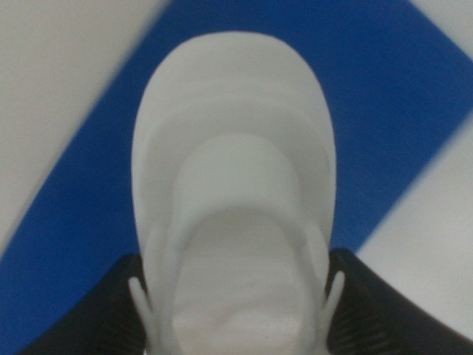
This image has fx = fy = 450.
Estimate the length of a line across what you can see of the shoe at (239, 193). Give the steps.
True size: about 7.8 cm
Endpoints: (133, 193), (334, 193)
Size in the image = 334 - 133 = 201 px
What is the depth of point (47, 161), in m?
0.16
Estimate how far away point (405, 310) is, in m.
0.09
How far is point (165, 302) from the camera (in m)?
0.13
